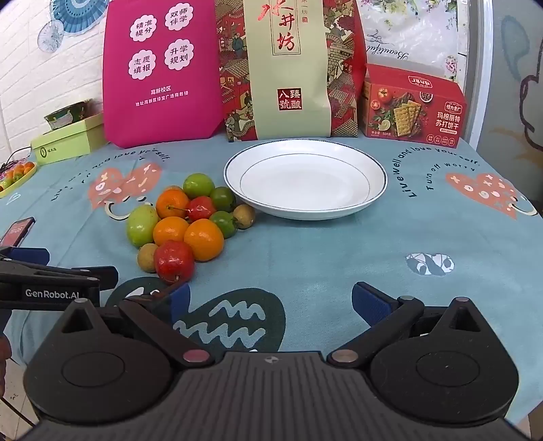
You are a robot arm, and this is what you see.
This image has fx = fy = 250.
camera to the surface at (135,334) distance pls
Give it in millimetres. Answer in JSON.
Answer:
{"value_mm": 68}
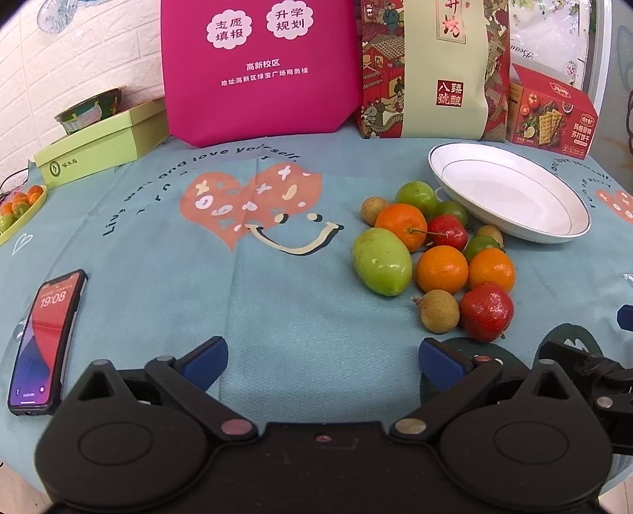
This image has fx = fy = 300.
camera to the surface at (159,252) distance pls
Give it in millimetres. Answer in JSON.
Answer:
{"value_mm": 226}
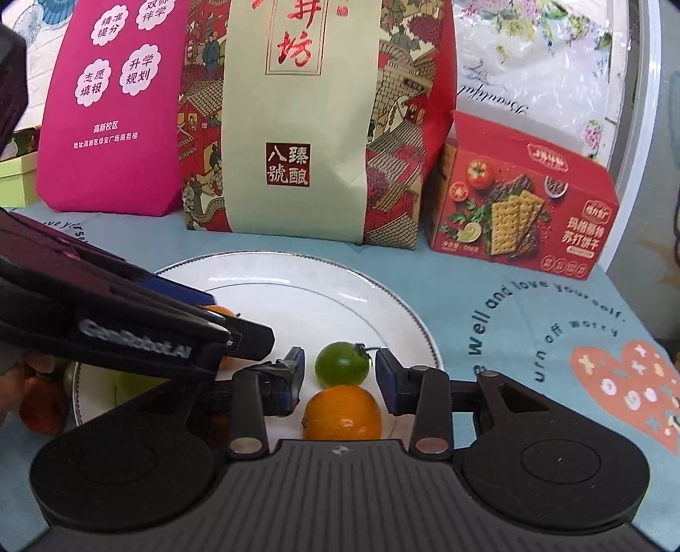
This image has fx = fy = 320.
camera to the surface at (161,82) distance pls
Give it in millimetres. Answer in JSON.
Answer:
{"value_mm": 273}
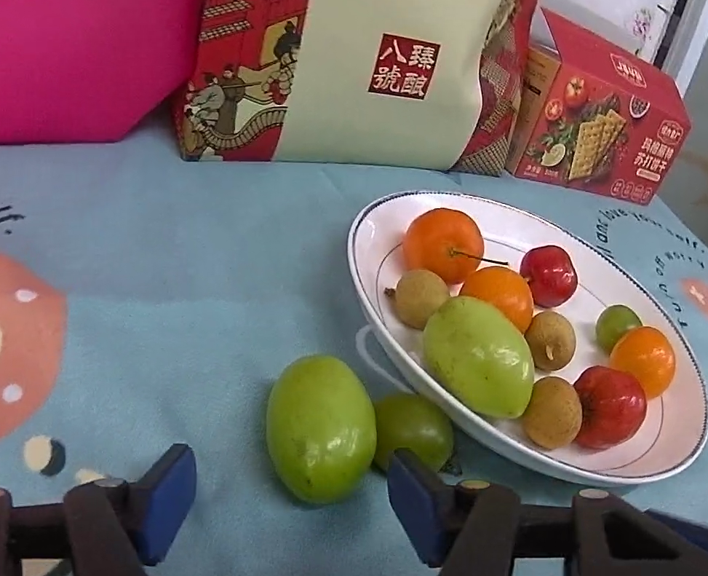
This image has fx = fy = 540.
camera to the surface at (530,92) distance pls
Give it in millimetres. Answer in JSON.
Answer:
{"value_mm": 419}
